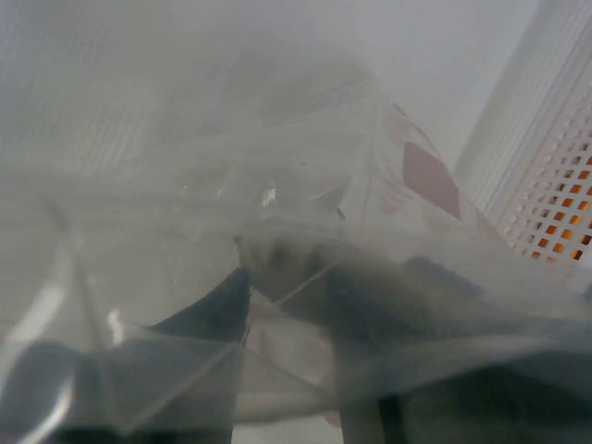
**I want the one farther from the camera, the spot at (409, 80) or the spot at (142, 147). Return JSON.**
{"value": "spot at (409, 80)"}

**What's the range from the camera to the spot at (101, 214)? Answer in centimetres. A rough figure will do. Return JSON.**
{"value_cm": 22}

**I'd like the distance from the camera to the spot at (89, 198). Answer in centimetres. A rough figure will do. Return JSON.**
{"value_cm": 22}

